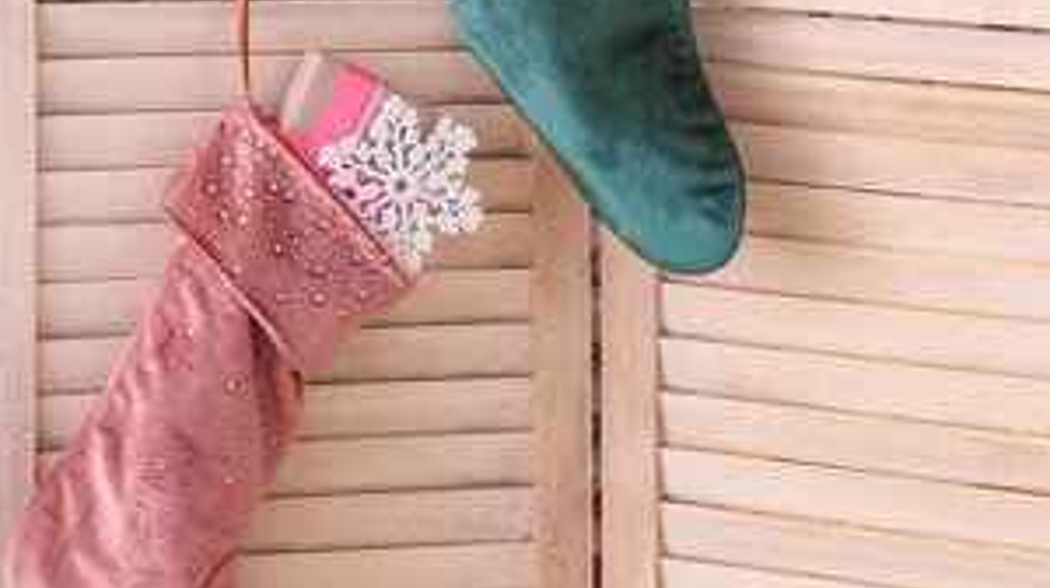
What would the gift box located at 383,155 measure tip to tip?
Around 0.14 m long.
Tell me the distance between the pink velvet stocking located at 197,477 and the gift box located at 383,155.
The distance is about 0.22 m.
